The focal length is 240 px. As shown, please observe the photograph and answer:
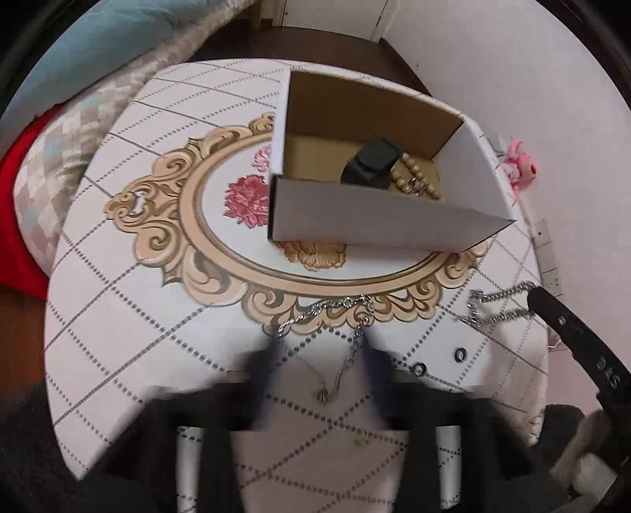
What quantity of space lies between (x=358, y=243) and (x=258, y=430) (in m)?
0.15

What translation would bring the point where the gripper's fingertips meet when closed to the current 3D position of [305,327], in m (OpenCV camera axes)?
(-0.007, 0.004, 0.024)

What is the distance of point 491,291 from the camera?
20.0cm

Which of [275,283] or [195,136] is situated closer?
[275,283]

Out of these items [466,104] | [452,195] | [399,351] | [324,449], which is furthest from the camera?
[466,104]

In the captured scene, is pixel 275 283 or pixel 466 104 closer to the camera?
pixel 275 283

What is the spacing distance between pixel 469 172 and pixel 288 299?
197mm

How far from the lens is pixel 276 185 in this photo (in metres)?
0.11

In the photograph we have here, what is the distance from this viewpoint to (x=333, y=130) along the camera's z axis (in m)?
0.20

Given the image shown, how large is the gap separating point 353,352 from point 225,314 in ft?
0.29

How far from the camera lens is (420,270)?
7.35 inches

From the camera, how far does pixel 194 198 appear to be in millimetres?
165

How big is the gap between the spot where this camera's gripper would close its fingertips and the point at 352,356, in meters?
0.04

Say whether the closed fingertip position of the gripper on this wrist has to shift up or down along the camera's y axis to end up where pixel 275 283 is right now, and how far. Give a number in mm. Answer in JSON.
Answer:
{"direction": "up", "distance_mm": 24}

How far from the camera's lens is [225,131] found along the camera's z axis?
0.19 meters

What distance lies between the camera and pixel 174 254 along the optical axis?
149 mm

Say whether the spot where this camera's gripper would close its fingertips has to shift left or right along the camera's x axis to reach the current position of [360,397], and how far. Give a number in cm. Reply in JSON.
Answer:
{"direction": "right", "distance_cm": 2.9}

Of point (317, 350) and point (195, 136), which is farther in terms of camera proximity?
point (195, 136)

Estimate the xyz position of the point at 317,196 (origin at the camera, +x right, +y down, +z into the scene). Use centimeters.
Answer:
(0.0, -3.6, 11.8)

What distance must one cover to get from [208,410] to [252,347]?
0.08 meters

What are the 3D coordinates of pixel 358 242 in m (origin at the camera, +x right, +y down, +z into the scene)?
(0.030, -0.019, 0.174)

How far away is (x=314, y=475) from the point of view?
0.12 m

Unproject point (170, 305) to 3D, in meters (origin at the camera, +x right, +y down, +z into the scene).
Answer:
(-0.098, 0.025, 0.139)

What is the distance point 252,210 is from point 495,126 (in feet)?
3.47

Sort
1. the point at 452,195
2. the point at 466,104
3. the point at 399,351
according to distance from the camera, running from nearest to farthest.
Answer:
the point at 399,351 → the point at 452,195 → the point at 466,104

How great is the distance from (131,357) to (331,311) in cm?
14.6

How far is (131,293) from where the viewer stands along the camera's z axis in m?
0.13
